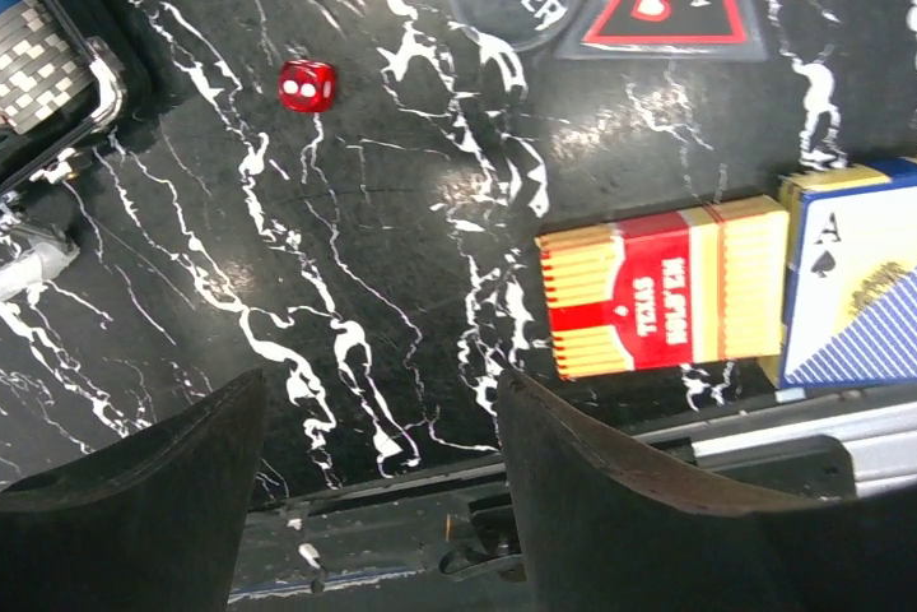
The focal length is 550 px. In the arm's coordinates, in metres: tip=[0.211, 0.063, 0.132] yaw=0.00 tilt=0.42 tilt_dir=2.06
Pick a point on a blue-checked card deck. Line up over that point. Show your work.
Blue-checked card deck: pixel (856, 249)
Going straight down, the gripper lands at: (420, 223)
Error right in the image ~ 0.169 m
Error up in the image ~ 0.008 m, ignoring height (the point only appears below the landing spot because of the viewpoint)
Image right, in the arm's axes = (cos(yaw), sin(yaw)) = (cos(0.00), sin(0.00)) = (1.000, 0.000)
Image up, in the arm's axes = (-sin(yaw), cos(yaw)) = (0.000, 1.000)
Move = error right * image right + error up * image up = 0.169 * (1.000, 0.000) + 0.008 * (0.000, 1.000) = (0.169, 0.008) m
Target = tip + move = (0.211, 0.063) + (0.169, 0.008) = (0.380, 0.071) m
Distance to move = sqrt(0.169**2 + 0.008**2) = 0.169 m
Lined up to begin with (within 0.02 m)? 0.169 >= 0.02, so no
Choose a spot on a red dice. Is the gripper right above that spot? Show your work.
Red dice: pixel (308, 77)
Going straight down, the gripper lands at: (420, 223)
Error right in the image ~ -0.043 m
Error up in the image ~ 0.064 m
Image right, in the arm's axes = (cos(yaw), sin(yaw)) = (cos(0.00), sin(0.00)) = (1.000, 0.000)
Image up, in the arm's axes = (-sin(yaw), cos(yaw)) = (0.000, 1.000)
Move = error right * image right + error up * image up = -0.043 * (1.000, 0.000) + 0.064 * (0.000, 1.000) = (-0.043, 0.064) m
Target = tip + move = (0.211, 0.063) + (-0.043, 0.064) = (0.168, 0.127) m
Distance to move = sqrt((-0.043)**2 + 0.064**2) = 0.077 m
Lined up (within 0.02 m)? 0.077 >= 0.02, so no
